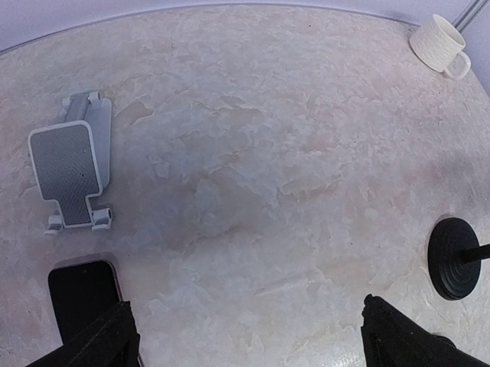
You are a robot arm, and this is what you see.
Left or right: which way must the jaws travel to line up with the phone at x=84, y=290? I'd say left.
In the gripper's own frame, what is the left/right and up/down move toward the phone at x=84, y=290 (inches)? Go 5.6 inches left and 3.3 inches down.
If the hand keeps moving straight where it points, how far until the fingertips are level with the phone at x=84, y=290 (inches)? The phone at x=84, y=290: 2.9 inches.
